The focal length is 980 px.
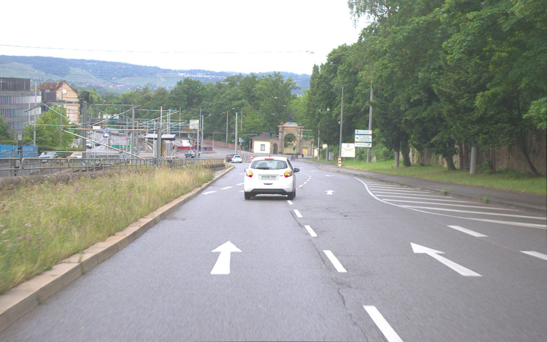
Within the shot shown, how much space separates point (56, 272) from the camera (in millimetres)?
10905

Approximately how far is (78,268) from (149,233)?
6.93m

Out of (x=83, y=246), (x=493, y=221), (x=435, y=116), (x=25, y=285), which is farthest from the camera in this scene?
(x=435, y=116)

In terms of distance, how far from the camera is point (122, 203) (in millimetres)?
19523

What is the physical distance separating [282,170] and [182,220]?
10632 millimetres

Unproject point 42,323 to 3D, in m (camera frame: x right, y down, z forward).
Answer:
(-1.97, 1.33, 8.40)

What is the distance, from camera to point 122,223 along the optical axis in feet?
56.0

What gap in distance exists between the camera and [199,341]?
7873mm

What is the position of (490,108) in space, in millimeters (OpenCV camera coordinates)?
(10638, -2857, 47419)

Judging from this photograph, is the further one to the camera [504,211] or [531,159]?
[531,159]

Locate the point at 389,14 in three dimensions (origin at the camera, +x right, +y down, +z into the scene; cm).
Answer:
(826, -1064, 6828)

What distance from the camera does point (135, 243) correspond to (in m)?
16.5

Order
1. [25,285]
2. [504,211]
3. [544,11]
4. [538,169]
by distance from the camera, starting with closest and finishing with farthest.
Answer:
[25,285] → [504,211] → [544,11] → [538,169]

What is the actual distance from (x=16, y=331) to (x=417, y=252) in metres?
8.28

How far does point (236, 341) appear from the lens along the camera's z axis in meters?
7.83

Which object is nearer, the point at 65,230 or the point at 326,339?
the point at 326,339

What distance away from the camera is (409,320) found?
8.96m

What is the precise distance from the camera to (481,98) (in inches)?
1884

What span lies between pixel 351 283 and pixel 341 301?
138cm

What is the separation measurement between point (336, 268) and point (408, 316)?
382 cm

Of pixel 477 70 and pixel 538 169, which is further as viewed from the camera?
pixel 538 169

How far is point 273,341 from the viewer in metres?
7.92

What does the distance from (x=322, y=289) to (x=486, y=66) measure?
39.1m
